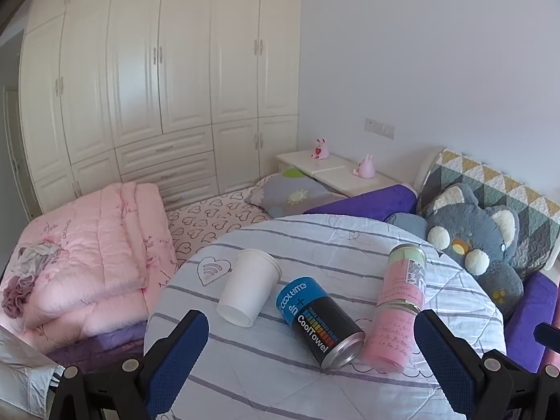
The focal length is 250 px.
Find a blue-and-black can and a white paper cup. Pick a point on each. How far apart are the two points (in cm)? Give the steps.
Blue-and-black can: at (334, 337), depth ≈ 24.8 cm
White paper cup: at (255, 274), depth ≈ 32.3 cm
Difference in the image plane ≈ 11.3 cm
Depth difference = 32.3 - 24.8 = 7.5 cm
Distance = √(difference in the image plane² + depth difference²) = √(11.3² + 7.5²) = 13.6 cm
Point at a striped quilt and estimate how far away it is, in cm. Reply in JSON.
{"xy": [257, 418], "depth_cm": 21.1}
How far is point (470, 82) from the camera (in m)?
0.824
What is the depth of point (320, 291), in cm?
30.3
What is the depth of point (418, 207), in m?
1.051
